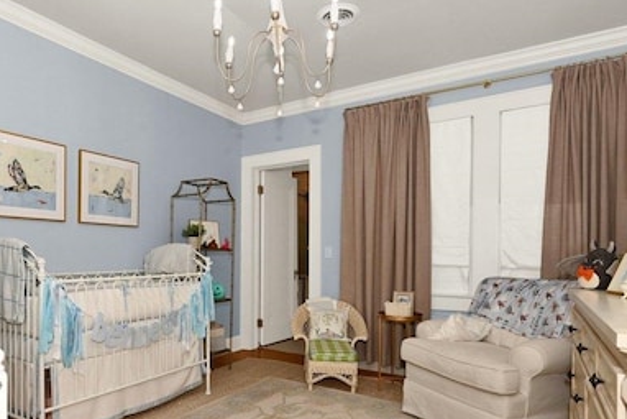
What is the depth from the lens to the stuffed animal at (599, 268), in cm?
241.6
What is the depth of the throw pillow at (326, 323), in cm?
407.8
